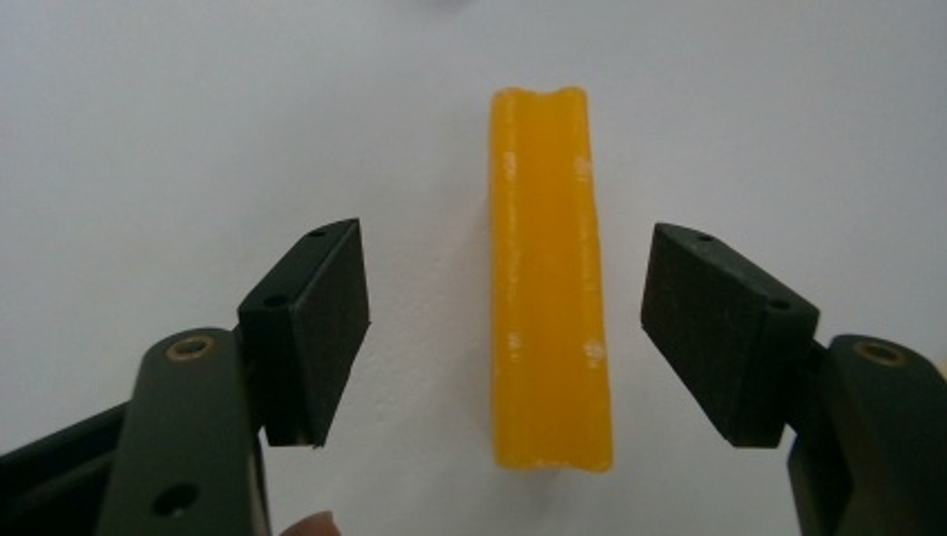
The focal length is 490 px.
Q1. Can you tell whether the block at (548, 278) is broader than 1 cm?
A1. Yes.

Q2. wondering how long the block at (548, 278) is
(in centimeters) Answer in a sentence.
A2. I'd guess 10.6 cm.

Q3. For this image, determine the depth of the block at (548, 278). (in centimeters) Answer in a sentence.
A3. That's 13.1 cm.

